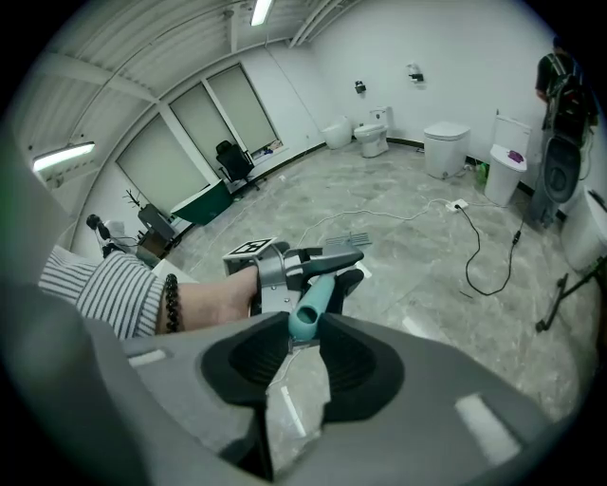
Which lies at the greater depth: the surface at (424,223) or the pole at (308,307)?
(a) the pole at (308,307)
(b) the surface at (424,223)
(b)
what is distance between the surface at (258,152) and the pole at (308,307)
(a) 241.9 cm
(b) 829.4 cm
(c) 550.0 cm
(d) 364.8 cm
(d)
Checking: how far is the surface at (310,355) from my camera right now?
(a) 109.6 cm
(b) 183.4 cm
(c) 39.1 cm
(d) 65.5 cm
(d)
Distance, the surface at (310,355) to the surface at (196,303)?
(a) 78.4 cm
(b) 135.5 cm
(a)
